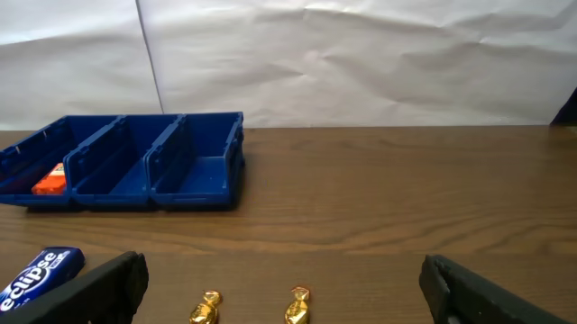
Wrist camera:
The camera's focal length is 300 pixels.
Guess how far the spot at pixel (184, 177) is from the lens.
A) 29 centimeters B) 45 centimeters C) 70 centimeters

B

Of the spot at pixel (521, 197) and the spot at pixel (517, 266), which one is farther from the camera?
A) the spot at pixel (517, 266) B) the spot at pixel (521, 197)

B

The spot at pixel (521, 197) to the spot at pixel (553, 71), how far?
A) 63 centimeters B) 123 centimeters C) 241 centimeters D) 32 centimeters

D

what is distance of the spot at pixel (553, 71) to the camera
A) 93 centimeters B) 20 centimeters C) 55 centimeters D) 33 centimeters

C

